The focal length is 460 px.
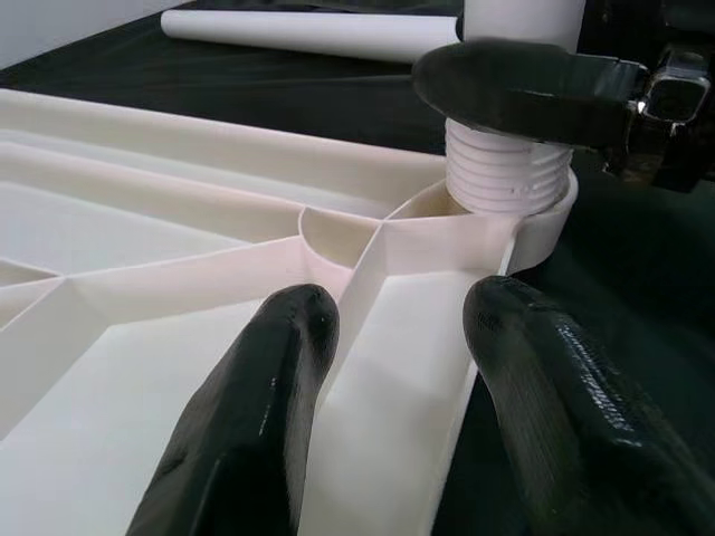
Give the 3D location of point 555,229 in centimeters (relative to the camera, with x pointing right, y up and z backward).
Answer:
(7.7, 1.4, -17.6)

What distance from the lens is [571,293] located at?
18.3 centimetres

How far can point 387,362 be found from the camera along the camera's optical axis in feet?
0.501

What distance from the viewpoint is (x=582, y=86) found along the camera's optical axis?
4.51 inches

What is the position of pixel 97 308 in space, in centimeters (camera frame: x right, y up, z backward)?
(-10.1, -1.7, -17.2)

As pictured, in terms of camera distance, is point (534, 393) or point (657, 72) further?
point (657, 72)

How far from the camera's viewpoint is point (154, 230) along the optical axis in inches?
8.77

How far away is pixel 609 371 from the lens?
6.3 centimetres

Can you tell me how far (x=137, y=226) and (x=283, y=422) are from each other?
0.659 feet

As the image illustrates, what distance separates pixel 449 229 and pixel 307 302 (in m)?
0.097

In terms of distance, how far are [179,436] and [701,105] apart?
130 millimetres

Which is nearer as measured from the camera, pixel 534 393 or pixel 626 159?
pixel 534 393

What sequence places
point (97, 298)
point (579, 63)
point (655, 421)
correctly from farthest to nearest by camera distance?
point (97, 298)
point (579, 63)
point (655, 421)

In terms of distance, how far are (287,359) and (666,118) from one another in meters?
0.108

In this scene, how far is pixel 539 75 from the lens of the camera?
0.120 m

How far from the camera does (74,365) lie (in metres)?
0.163

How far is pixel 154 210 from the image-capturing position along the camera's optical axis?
231mm

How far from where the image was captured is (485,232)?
0.169 metres

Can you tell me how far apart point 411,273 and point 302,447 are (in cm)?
11.9

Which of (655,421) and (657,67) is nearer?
(655,421)

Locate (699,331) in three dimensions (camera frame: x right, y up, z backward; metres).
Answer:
(0.127, -0.024, -0.165)

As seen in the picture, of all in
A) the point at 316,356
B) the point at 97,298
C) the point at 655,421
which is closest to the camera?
the point at 655,421

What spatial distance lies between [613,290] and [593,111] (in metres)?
0.095
